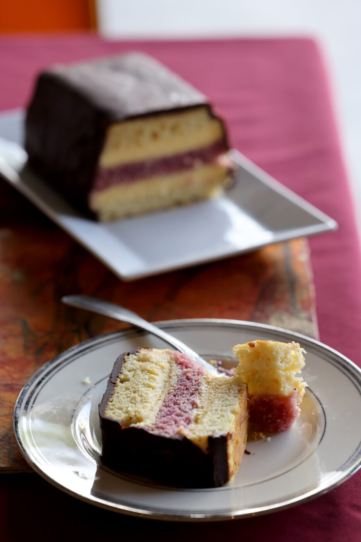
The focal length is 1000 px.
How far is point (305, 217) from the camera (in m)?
0.70
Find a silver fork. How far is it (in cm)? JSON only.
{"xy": [135, 322], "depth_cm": 58.4}
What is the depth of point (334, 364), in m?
0.54
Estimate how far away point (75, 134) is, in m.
0.74
